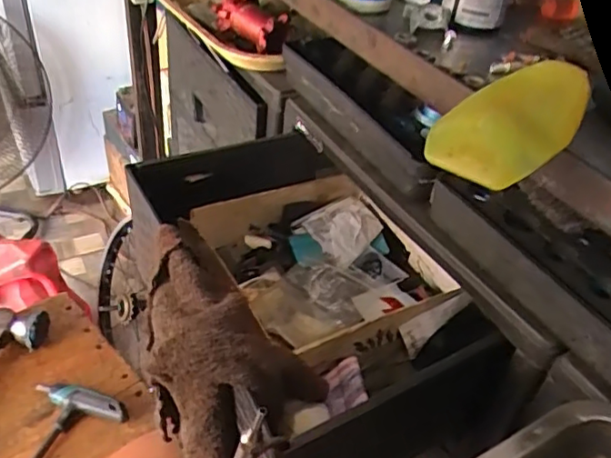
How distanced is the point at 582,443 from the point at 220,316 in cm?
23.1

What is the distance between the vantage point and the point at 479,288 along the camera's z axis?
42.9cm

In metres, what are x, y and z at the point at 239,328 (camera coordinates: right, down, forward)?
(-0.043, 0.064, 0.384)

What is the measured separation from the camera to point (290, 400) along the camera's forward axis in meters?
0.428

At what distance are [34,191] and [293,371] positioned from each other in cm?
150.2

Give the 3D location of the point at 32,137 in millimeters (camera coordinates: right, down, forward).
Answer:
(-703, -235, 1527)

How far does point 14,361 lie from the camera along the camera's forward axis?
0.775 meters

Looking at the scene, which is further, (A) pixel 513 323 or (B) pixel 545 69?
(A) pixel 513 323

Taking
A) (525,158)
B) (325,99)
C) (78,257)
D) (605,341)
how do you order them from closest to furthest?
1. (525,158)
2. (605,341)
3. (325,99)
4. (78,257)

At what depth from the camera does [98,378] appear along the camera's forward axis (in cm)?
76.9

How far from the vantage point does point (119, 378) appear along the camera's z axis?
30.21 inches

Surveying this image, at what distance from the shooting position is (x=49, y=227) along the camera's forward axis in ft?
5.450

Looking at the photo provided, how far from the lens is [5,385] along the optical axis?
73.2 centimetres

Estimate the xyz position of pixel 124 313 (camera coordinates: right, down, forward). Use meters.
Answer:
(-0.351, 0.163, 1.149)

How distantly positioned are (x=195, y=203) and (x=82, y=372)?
0.333m

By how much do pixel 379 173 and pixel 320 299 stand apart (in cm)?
14.0

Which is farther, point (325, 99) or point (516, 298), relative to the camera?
point (325, 99)

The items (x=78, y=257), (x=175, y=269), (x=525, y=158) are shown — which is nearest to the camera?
(x=525, y=158)

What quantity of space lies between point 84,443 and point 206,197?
0.331 metres

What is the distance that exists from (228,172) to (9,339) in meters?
0.405

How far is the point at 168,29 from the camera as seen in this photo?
0.991 m

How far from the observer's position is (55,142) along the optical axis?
1.525m

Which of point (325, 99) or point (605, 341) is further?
point (325, 99)
